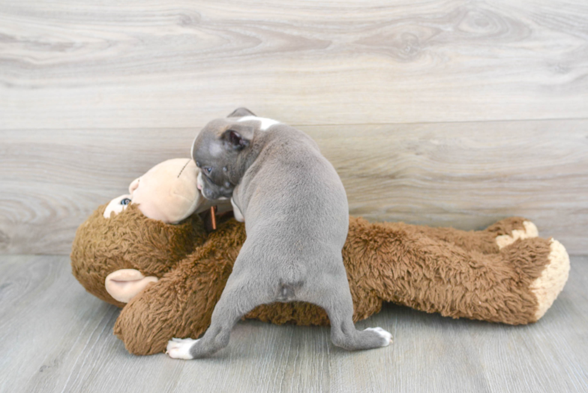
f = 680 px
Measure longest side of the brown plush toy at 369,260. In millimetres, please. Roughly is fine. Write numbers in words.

Seven hundred thirty-eight millimetres.

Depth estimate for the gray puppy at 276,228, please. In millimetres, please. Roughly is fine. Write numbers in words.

Eight hundred eighty-three millimetres.

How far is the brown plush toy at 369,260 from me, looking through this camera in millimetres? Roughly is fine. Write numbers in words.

One thousand eighteen millimetres.

